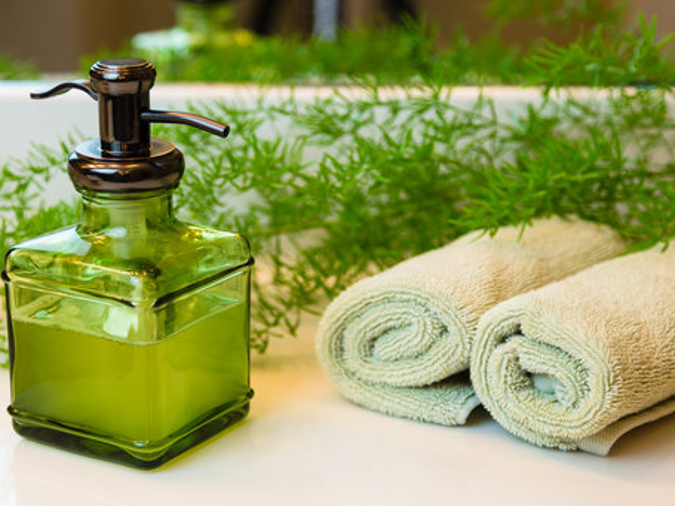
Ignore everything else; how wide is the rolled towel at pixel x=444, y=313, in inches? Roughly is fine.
It measures about 3 inches.
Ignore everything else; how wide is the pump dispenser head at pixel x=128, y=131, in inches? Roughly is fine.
It measures about 2 inches.
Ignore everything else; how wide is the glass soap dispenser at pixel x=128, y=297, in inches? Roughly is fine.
It measures about 4 inches.
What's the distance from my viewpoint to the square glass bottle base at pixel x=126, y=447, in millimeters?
The camera is 598 millimeters from the square glass bottle base at pixel x=126, y=447.
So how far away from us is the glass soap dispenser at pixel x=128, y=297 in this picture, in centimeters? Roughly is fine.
The glass soap dispenser at pixel x=128, y=297 sits about 58 centimeters away.
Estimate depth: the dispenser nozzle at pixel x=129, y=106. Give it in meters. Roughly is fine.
It's 0.58 meters away.
